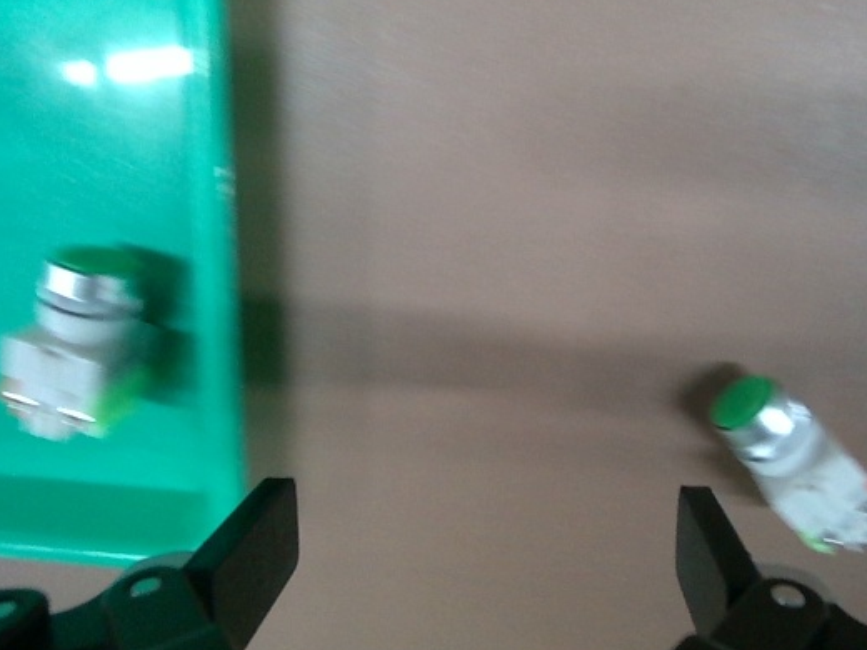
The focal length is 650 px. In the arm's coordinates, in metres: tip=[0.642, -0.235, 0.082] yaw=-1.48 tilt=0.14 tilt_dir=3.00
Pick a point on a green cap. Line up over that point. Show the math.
Green cap: pixel (79, 345)
Going straight down, the gripper lands at: (508, 391)
Error right in the image ~ -0.140 m
Error up in the image ~ 0.032 m
Image right, in the arm's axes = (cos(yaw), sin(yaw)) = (cos(-1.48), sin(-1.48)) = (0.091, -0.996)
Image up, in the arm's axes = (-sin(yaw), cos(yaw)) = (0.996, 0.091)
Move = error right * image right + error up * image up = -0.140 * (0.091, -0.996) + 0.032 * (0.996, 0.091) = (0.019, 0.142) m
New position = tip + move = (0.642, -0.235) + (0.019, 0.142) = (0.661, -0.093) m
Length of the move = sqrt(0.019**2 + 0.142**2) = 0.143 m
Lined up already (within 0.02 m)? 0.143 >= 0.02, so no
